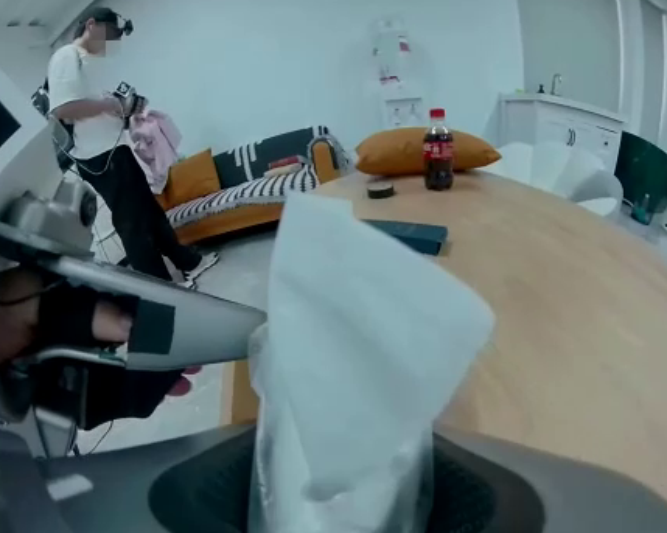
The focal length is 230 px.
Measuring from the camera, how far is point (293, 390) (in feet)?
0.218

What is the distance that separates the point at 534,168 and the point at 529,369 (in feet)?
5.216

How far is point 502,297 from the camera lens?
182 mm

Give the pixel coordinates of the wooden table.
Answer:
(613, 350)

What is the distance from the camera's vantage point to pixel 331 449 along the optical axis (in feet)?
0.180

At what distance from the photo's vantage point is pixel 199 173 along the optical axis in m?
1.730

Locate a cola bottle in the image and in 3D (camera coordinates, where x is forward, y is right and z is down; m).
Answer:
(437,151), at (0.413, 0.193, -0.224)

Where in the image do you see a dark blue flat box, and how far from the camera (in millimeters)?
(408, 233), 273 millimeters

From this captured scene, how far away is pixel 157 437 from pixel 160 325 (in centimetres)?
86.1

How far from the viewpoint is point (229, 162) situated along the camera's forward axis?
6.001ft

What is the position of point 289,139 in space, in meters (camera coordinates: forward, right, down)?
(1.754, -0.336, -0.992)

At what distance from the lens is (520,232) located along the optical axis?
0.891ft

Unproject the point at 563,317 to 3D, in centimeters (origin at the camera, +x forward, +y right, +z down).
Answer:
(14.6, 19.6, 3.5)

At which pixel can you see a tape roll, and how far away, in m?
[381, 191], 0.465 m

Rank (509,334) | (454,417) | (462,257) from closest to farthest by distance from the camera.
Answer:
(454,417) → (509,334) → (462,257)

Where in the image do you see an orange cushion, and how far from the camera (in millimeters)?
(387, 151), 553 millimeters

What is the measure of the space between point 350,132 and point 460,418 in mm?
1992

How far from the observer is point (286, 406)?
6.5cm

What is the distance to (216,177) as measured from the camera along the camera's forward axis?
182.1cm

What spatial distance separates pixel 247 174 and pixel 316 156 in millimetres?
838

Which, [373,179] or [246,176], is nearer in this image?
[373,179]

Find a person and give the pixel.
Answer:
(103, 118)

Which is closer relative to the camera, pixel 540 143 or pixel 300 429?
pixel 300 429
